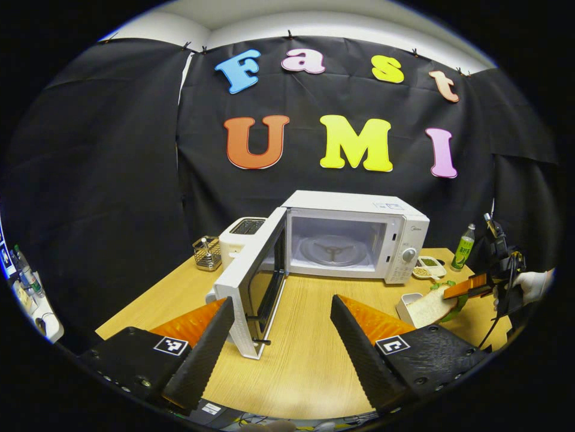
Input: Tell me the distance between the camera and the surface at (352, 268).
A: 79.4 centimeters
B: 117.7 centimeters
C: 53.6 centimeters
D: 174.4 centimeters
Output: C
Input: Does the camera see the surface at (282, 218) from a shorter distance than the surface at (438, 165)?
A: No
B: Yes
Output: B
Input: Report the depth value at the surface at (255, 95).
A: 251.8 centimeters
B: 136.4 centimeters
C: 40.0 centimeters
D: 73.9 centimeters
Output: D
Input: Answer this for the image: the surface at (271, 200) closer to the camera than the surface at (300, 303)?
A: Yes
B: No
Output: B
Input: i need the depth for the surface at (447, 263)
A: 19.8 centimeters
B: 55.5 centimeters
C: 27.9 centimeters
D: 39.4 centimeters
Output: B
